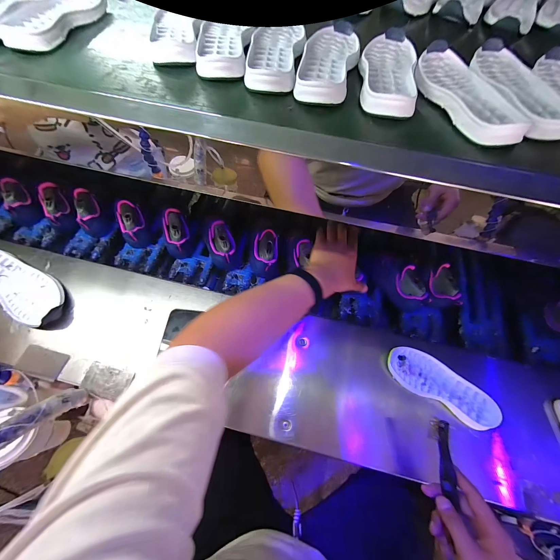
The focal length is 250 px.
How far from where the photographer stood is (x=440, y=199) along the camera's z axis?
0.62m

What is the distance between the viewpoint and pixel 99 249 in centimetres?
65.2

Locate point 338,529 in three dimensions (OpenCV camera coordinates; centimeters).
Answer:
(12.5, 52.7, 53.2)

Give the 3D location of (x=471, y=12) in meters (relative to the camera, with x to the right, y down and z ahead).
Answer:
(0.361, -0.506, 0.476)

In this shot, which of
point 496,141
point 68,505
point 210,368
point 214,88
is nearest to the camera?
point 68,505

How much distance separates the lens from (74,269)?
22.99 inches

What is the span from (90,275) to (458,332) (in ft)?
2.82

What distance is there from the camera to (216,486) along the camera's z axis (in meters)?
0.51

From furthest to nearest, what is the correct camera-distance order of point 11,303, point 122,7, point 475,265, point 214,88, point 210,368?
point 475,265, point 11,303, point 122,7, point 214,88, point 210,368

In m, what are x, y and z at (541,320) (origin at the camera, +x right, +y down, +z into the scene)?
(0.584, 0.090, 0.563)

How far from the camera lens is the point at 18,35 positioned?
35.3 centimetres

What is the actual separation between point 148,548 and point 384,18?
79.1cm

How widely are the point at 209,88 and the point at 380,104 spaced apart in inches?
8.71

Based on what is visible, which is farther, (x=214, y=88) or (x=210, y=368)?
(x=214, y=88)

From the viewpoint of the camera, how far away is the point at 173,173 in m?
0.78

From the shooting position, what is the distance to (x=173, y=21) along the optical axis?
15.79 inches

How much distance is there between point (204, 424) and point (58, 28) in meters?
0.58

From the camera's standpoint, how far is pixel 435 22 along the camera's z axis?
1.590ft

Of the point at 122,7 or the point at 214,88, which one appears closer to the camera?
the point at 214,88

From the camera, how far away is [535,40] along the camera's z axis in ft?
1.50

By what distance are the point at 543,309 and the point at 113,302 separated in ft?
3.09

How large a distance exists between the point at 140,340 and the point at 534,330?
2.837 feet

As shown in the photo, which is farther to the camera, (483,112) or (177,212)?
(177,212)
